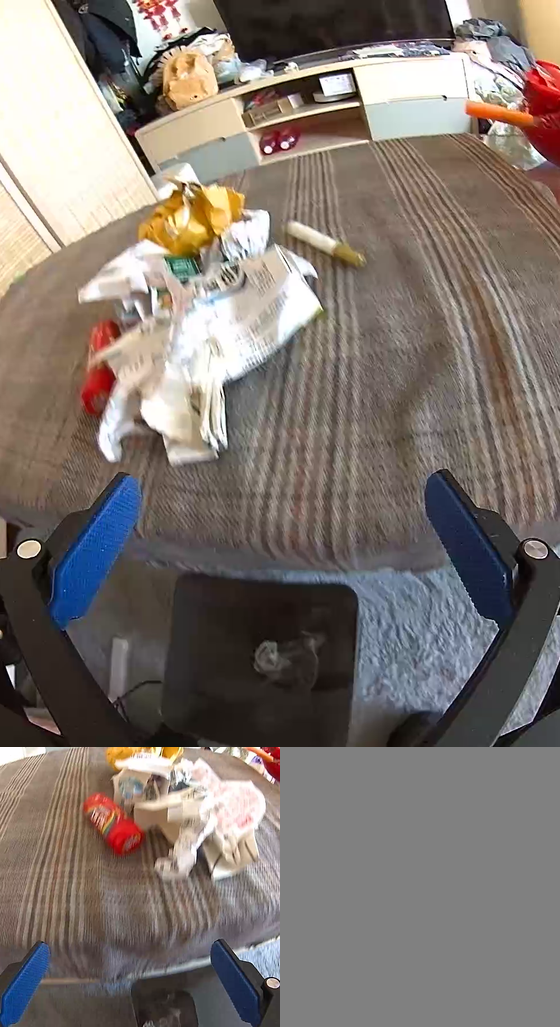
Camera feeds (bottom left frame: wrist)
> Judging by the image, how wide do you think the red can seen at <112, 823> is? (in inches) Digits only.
1.3
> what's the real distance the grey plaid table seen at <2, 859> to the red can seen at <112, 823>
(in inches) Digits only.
5.5
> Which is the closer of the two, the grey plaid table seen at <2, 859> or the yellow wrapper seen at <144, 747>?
grey plaid table
